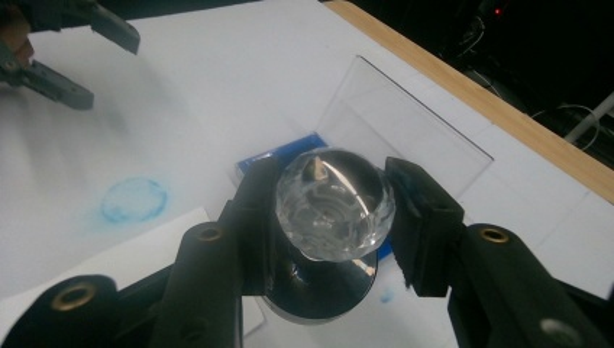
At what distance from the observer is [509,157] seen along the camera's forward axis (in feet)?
1.141

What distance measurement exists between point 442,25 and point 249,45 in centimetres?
132.0

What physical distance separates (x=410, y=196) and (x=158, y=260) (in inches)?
7.94

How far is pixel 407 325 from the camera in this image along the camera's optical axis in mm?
218

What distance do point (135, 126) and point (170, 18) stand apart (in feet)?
0.766

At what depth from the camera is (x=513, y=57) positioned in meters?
1.637

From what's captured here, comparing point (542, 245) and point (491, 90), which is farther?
point (491, 90)

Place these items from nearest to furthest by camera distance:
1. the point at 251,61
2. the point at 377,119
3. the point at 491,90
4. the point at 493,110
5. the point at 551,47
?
1. the point at 377,119
2. the point at 251,61
3. the point at 493,110
4. the point at 551,47
5. the point at 491,90

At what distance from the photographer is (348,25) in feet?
1.667

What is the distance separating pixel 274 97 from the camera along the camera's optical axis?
1.188ft

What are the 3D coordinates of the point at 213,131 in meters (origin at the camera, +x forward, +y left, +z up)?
(0.315, 0.093, 0.042)

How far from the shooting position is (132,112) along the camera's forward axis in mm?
317

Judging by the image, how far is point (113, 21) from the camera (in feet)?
0.881

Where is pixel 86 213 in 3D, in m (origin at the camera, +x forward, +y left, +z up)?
(0.241, 0.170, -0.031)

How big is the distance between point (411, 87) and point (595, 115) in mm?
1398

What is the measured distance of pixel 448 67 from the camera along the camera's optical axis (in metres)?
0.500

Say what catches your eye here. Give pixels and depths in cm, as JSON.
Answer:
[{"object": "stamp", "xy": [333, 203], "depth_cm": 8.8}]

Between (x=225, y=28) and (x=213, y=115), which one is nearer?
(x=213, y=115)
